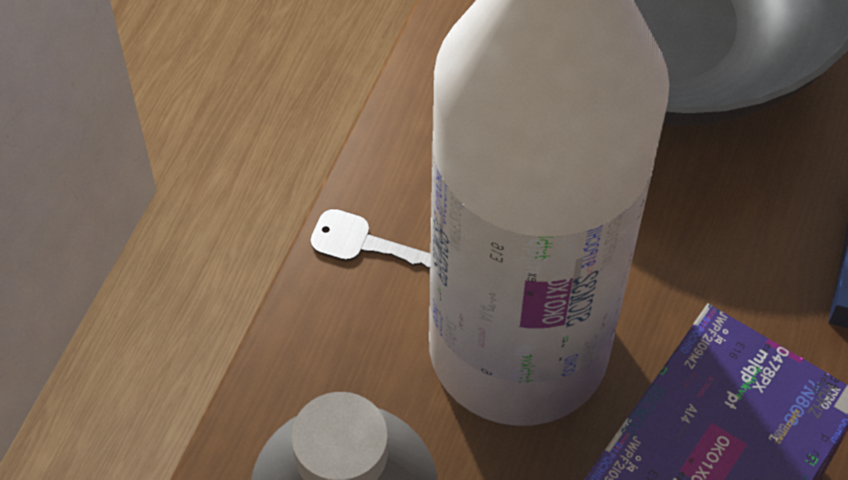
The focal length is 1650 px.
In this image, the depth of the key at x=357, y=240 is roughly 71.7 centimeters.
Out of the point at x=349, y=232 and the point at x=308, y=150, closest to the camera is the point at x=349, y=232.
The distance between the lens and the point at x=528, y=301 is 58.5 centimeters.
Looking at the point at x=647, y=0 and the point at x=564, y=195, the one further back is the point at x=647, y=0.
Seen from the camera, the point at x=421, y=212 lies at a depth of 72.8 centimeters.
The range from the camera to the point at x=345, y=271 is 71.2 centimeters.
